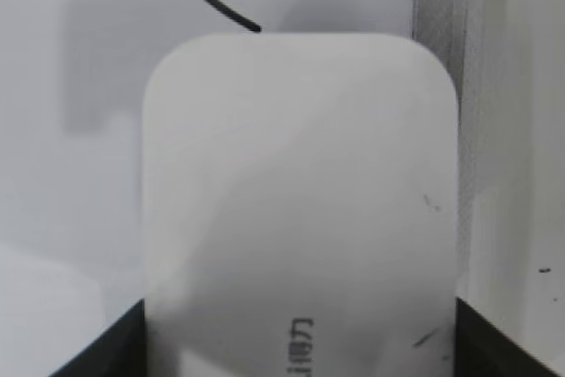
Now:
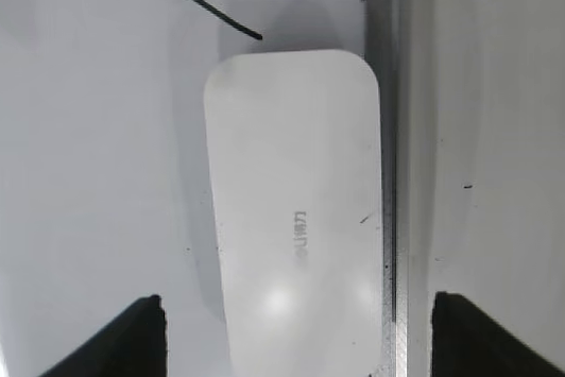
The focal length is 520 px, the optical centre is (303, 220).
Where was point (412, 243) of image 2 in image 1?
hidden
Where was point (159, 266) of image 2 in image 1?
hidden
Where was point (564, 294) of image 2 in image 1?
out of view
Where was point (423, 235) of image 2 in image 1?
hidden
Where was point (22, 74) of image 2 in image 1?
out of view
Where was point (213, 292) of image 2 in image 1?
out of view
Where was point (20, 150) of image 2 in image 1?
out of view
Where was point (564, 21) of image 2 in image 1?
out of view
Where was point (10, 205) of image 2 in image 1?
out of view
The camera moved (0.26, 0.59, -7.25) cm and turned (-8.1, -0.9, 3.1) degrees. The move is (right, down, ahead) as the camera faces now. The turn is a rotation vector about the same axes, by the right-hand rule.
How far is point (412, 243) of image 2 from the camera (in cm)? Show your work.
Match in image 1: hidden, so can't triangulate
Depth by eye ≈ 24.1 cm
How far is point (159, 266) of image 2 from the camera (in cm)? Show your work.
Match in image 1: hidden, so can't triangulate
Depth by eye ≈ 23.6 cm
